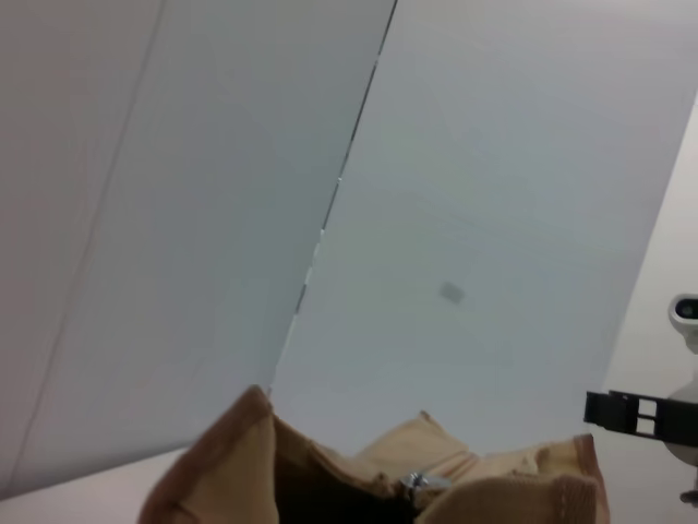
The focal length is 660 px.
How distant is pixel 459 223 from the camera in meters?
0.86

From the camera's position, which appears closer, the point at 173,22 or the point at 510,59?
the point at 173,22

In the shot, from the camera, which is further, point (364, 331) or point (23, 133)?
point (364, 331)

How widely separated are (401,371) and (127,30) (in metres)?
0.54

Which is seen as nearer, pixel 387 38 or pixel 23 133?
pixel 23 133

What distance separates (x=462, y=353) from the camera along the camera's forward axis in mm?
845

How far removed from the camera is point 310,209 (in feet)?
2.83

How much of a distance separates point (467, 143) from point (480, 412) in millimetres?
342

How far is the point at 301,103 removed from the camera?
2.519 ft

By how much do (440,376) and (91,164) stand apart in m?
0.51

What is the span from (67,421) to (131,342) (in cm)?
8.8

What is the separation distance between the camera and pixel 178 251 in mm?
653

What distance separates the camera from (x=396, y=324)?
2.872ft

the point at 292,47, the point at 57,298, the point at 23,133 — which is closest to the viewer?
the point at 23,133

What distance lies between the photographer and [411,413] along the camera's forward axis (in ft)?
2.82

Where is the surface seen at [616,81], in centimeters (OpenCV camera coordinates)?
(33.1, -22.2, 80.8)

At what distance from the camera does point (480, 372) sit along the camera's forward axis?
837mm

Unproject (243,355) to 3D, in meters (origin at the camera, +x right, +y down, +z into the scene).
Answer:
(-0.122, 0.112, 0.827)

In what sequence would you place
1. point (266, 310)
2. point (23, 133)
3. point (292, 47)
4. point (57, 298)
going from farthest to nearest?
point (266, 310)
point (292, 47)
point (57, 298)
point (23, 133)

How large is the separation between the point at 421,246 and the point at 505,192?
12.5cm

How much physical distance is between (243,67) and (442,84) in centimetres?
31.9

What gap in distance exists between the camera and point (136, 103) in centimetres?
54.8

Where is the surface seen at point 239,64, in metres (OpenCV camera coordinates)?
(-0.100, -0.195, 0.649)
